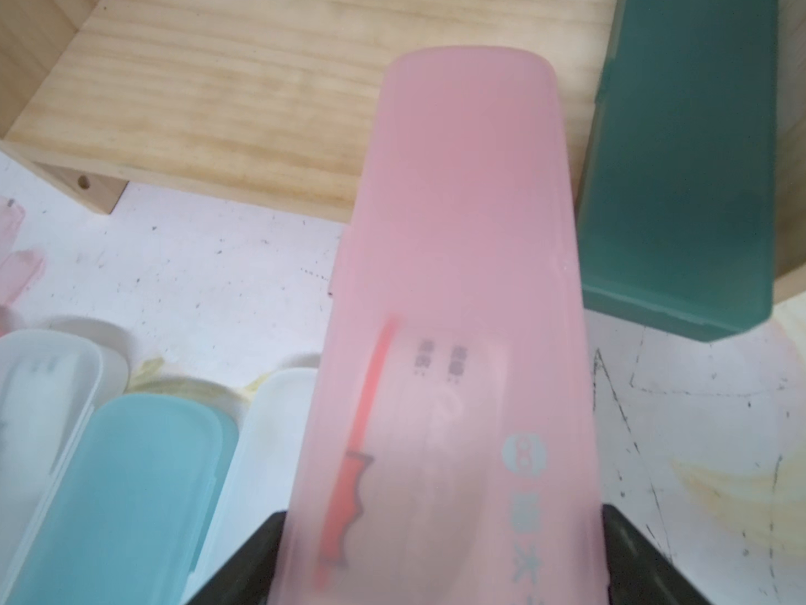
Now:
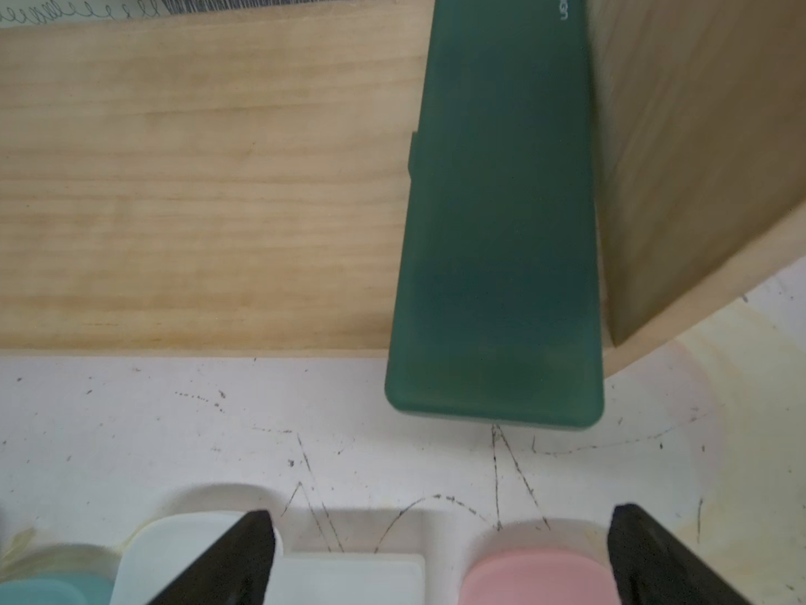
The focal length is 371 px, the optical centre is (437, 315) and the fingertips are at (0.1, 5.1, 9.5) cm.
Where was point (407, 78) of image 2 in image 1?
[582, 20]
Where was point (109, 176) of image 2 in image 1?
[295, 50]
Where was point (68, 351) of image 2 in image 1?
[251, 193]
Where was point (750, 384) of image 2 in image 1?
out of view
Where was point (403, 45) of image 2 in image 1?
out of view
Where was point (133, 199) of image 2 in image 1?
[317, 75]
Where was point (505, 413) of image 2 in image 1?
[675, 305]
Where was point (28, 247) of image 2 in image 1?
[218, 97]
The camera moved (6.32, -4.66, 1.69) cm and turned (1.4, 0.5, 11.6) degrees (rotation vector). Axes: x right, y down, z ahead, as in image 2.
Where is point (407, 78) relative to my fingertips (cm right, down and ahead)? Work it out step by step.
Same point in image 1: (582, 20)
Lens distortion: small
Without the rotation = (582, 20) rotated by (-1.4, -0.5, -11.6) degrees = (516, 13)
Disparity in x = 516 − 407 = 109 px
Pixels from centre = 516 − 437 = 79 px
Depth = (focal length × move right − pixels from centre × move ahead) / disparity = (371 × 6.32 − 79 × 1.69) / 109 = (2344.72 − 133.51) / 109 = 2211.21 / 109 = 20.3 cm
Right of the camera ≈ -1.6 cm
Down from the camera ≈ -12.1 cm
From the fingertips = (right, down, depth) − fingertips = (-1.6, -12.1, 20.3) − (0.1, 5.1, 9.5) = (-1.7, -17.2, 10.8) cm
If I closed now, would that point be between the fingertips? no
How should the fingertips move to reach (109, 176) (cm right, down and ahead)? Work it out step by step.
Same point in image 1: (295, 50)
Lens distortion: small
Without the rotation = (295, 50) rotated by (-1.4, -0.5, -11.6) degrees = (245, 96)
Disparity in x = 245 − 109 = 136 px
Pixels from centre = 245 − 437 = -192 px
Depth = (focal length × move right − pixels from centre × move ahead) / disparity = (371 × 6.32 − (-192) × 1.69) / 136 = (2344.72 − (-324.48)) / 136 = 2669.2 / 136 = 19.6 cm
Right of the camera ≈ -17.4 cm
Down from the camera ≈ -6.9 cm
From the fingertips = (right, down, depth) − fingertips = (-17.4, -6.9, 19.6) − (0.1, 5.1, 9.5) = (-17.5, -12.0, 10.1) cm
If I closed now, would that point be between the fingertips? no
